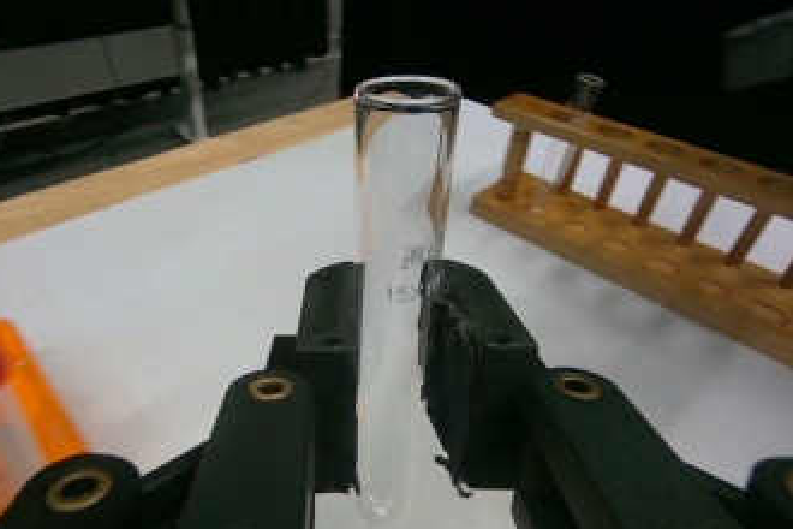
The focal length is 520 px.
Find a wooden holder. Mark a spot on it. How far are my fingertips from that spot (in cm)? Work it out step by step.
Where the fingertips would meet: pixel (388, 324), depth ≈ 11.4 cm
Wooden holder: pixel (753, 304), depth ≈ 30.8 cm
Ahead = object depth − fingertip depth = 30.8 − 11.4 = 19.4 cm
Right of the fingertips ≈ 23.4 cm
Down from the fingertips ≈ 0.1 cm
Total distance = √(ahead² + right² + down²) = √(19.4² + 23.4² + 0.1²) = 30.4 cm
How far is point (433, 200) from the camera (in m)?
0.07
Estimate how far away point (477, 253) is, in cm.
36.0
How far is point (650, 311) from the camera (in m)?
0.32
